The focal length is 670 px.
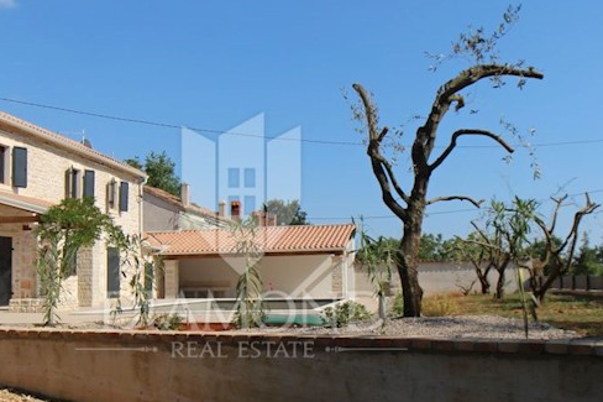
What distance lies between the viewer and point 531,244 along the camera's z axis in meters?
15.0

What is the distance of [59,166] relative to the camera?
19.7m

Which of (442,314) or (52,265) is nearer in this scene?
(52,265)

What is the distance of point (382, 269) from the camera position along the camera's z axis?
1090 cm

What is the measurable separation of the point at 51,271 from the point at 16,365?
3.04 meters

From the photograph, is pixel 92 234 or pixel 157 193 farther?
pixel 157 193

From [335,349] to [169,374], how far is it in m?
1.64

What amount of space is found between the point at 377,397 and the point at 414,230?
21.7ft

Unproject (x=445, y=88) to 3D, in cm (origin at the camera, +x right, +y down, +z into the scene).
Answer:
(240, -188, 1175)

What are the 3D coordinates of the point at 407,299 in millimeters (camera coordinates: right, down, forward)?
(1752, 1706, 11461)

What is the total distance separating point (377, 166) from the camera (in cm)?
1183

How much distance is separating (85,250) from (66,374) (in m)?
13.2

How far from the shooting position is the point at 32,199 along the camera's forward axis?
17.5m

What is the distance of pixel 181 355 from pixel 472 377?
2540 millimetres

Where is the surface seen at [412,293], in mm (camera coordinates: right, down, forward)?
(1836, 1603, 11482)

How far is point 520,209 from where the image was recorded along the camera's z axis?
14.3 meters

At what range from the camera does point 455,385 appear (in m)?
4.74

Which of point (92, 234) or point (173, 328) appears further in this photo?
point (92, 234)

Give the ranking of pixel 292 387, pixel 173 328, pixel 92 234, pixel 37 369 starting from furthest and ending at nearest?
pixel 92 234 > pixel 173 328 > pixel 37 369 > pixel 292 387

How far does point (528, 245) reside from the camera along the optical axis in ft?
48.6

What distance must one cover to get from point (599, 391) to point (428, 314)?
27.8ft

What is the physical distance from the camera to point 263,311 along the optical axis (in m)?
8.78

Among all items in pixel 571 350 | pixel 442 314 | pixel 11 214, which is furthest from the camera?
pixel 11 214
